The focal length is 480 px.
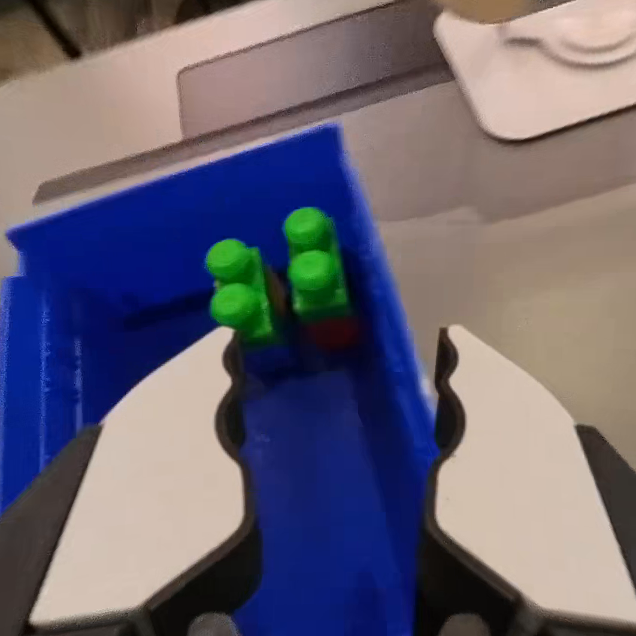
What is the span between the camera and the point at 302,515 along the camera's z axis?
29.3cm

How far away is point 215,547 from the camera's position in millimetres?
66

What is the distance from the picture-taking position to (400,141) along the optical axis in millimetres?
409

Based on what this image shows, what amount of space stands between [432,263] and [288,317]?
0.367 ft

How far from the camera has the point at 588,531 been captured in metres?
0.07

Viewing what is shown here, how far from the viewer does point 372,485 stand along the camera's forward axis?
292 mm

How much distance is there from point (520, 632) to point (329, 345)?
271mm

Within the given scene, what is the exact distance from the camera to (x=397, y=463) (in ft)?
0.96

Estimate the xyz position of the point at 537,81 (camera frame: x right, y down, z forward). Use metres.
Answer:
(0.178, -0.186, 0.398)

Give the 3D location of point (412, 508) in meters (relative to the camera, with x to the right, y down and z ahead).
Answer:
(0.059, 0.118, 0.280)

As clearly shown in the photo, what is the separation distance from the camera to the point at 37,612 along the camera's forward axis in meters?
0.06

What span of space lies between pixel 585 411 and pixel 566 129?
22.4 centimetres

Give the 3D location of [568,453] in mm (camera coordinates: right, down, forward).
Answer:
(44, 24, 80)

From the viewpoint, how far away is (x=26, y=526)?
0.07 m

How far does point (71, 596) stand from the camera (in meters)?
0.06
